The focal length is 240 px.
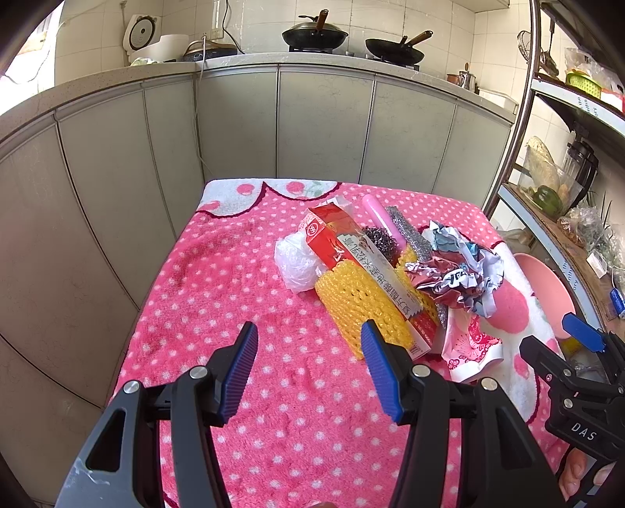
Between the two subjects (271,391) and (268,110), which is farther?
(268,110)

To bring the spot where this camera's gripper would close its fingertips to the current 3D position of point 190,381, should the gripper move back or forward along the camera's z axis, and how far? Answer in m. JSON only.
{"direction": "back", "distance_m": 0.063}

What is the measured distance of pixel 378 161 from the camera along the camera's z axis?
1.003m

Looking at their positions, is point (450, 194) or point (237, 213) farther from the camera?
point (450, 194)

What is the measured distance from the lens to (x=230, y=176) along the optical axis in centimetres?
106.8

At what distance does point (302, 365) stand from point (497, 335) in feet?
0.740

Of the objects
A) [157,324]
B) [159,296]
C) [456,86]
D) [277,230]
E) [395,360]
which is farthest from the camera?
[456,86]

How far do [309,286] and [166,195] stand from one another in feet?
2.674

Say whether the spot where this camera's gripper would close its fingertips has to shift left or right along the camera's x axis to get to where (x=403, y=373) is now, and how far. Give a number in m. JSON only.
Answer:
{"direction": "right", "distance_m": 0.033}

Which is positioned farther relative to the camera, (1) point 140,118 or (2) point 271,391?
(1) point 140,118

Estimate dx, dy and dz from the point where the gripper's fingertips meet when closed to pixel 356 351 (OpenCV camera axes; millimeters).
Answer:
(37, 34, 56)

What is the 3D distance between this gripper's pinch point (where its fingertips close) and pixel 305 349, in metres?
0.077

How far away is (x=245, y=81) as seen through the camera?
74.3 centimetres

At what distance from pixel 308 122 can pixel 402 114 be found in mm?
408

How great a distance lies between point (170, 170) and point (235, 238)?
72.1 centimetres

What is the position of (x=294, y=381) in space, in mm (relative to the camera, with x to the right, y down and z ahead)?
(-13, 91, 176)

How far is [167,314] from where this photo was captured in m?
0.201

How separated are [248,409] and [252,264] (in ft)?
0.512

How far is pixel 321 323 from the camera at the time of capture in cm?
21.8

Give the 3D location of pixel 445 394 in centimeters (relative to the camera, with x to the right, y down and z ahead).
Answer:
(4.4, 4.1, 6.1)

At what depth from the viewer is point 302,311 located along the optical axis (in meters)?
0.227

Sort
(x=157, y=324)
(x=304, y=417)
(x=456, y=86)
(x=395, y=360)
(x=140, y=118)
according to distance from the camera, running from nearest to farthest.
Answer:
(x=395, y=360), (x=304, y=417), (x=157, y=324), (x=140, y=118), (x=456, y=86)

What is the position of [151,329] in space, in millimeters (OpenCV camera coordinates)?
(-149, 58, 184)

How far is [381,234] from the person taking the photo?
8.91 inches

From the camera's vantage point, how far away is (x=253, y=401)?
159 millimetres

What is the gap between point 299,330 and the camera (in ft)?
0.693

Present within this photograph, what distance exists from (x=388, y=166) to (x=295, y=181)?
0.810 metres
